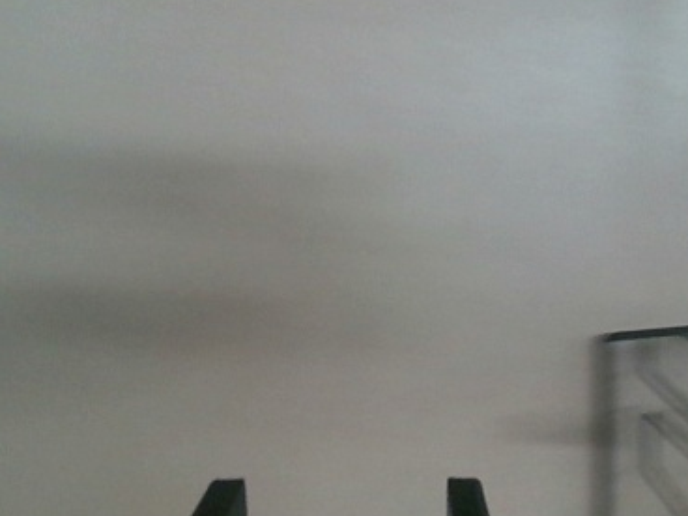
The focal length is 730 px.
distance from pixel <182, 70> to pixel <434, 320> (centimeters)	20.9
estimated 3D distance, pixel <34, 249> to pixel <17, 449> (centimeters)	12.9
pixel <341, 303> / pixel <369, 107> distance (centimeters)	11.9
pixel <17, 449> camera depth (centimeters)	46.4
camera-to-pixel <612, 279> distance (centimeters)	44.1
